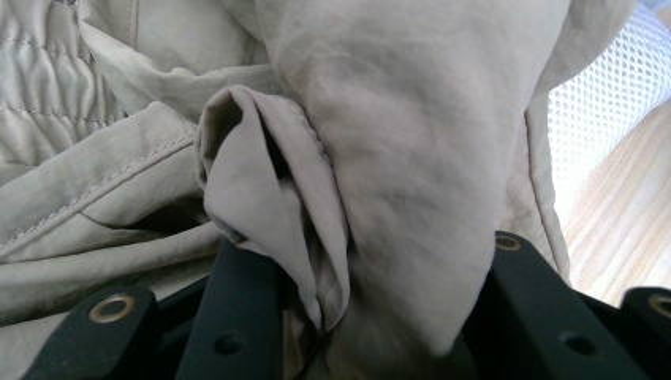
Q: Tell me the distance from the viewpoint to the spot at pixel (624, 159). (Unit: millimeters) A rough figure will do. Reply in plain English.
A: The depth is 171 mm.
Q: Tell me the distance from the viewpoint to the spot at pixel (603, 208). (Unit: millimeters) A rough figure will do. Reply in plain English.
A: The depth is 164 mm.
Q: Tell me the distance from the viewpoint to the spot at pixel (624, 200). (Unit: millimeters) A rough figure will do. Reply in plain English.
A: The depth is 167 mm.
